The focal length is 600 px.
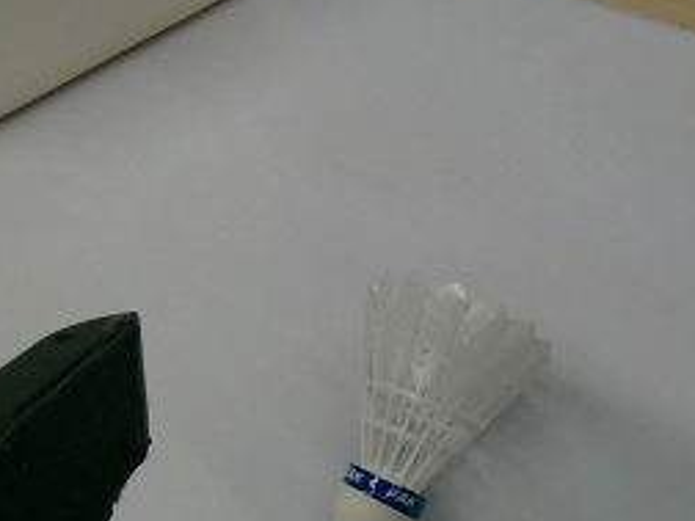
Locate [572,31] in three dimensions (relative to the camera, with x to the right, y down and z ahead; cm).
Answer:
(13.1, -13.3, 34.7)

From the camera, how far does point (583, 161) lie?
10.73 inches

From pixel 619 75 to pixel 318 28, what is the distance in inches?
7.12

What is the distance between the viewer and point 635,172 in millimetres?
263

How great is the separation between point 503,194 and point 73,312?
0.630ft

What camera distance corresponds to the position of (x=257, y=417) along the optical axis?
213 mm

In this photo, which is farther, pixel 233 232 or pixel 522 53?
pixel 522 53

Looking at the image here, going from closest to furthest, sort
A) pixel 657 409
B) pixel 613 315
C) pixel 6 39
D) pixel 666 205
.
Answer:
pixel 657 409 → pixel 613 315 → pixel 666 205 → pixel 6 39

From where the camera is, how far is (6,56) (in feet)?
1.09

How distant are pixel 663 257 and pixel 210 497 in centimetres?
19.0

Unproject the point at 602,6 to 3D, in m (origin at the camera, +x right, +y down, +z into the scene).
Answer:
(0.154, -0.153, 0.360)

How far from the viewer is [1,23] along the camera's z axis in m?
0.32

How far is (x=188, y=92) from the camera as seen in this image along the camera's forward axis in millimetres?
352

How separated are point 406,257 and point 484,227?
0.118 feet

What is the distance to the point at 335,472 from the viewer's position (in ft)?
0.64

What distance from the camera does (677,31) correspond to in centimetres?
33.5

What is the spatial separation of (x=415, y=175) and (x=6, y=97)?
0.23m

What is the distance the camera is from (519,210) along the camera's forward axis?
0.844 ft

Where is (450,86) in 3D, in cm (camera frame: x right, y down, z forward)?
(5.6, -9.3, 32.5)

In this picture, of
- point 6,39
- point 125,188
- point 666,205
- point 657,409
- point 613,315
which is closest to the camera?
point 657,409

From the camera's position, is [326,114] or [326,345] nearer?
[326,345]

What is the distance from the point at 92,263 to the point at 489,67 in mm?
229

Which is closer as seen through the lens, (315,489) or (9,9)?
(315,489)
